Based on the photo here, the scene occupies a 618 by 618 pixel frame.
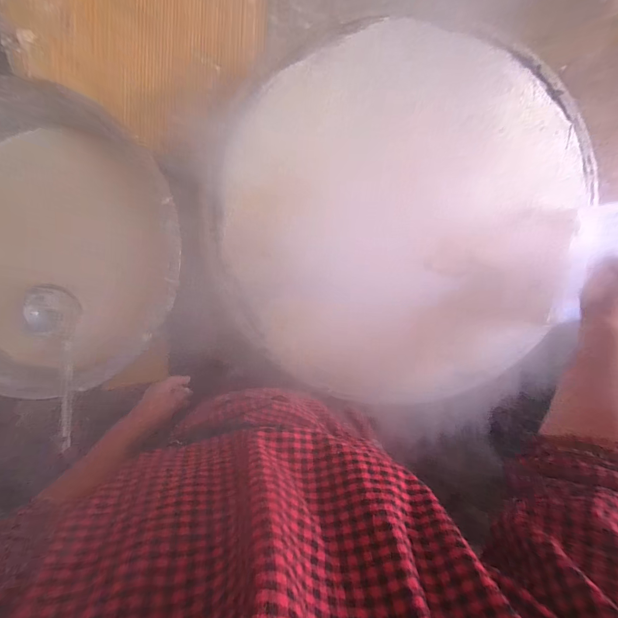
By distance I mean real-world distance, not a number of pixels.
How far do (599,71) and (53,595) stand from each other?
1968 mm

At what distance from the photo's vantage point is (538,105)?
1.655ft

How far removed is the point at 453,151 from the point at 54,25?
87.9 cm

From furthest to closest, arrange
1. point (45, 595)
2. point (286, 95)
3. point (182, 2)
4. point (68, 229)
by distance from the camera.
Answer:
point (68, 229)
point (182, 2)
point (286, 95)
point (45, 595)

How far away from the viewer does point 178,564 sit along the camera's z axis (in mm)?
157

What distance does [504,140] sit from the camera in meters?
0.50

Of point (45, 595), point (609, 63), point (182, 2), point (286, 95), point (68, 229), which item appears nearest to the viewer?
point (45, 595)

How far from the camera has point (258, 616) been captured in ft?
0.35

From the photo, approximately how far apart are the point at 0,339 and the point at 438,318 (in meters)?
0.95

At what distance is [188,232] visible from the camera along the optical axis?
539 mm

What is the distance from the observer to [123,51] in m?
0.69

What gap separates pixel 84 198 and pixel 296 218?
0.60 m

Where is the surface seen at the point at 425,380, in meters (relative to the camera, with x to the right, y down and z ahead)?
(0.204, 0.126, 0.535)

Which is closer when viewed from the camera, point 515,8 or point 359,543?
point 359,543

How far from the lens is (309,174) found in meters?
0.52

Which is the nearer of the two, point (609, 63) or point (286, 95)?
point (286, 95)

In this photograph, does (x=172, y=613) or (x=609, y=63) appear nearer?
(x=172, y=613)

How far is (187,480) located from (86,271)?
825 mm

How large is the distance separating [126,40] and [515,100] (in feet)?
2.59

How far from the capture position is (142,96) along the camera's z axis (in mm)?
690

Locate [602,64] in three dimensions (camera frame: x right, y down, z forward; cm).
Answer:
(111.4, -92.3, 124.6)

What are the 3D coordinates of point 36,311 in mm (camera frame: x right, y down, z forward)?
(-561, 6, 615)

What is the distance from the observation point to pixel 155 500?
191 millimetres
